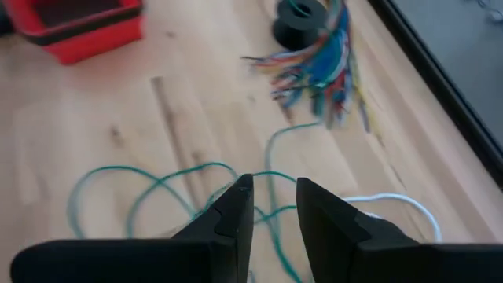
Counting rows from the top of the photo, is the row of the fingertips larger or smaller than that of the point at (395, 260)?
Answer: The row number is smaller for the fingertips.
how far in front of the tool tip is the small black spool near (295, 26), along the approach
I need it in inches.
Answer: Still 9.6 in.
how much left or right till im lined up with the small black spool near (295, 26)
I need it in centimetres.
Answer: Maybe 4.2 cm to the right.
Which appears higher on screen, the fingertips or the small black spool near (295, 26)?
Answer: In the frame, the small black spool near (295, 26) appears higher than the fingertips.
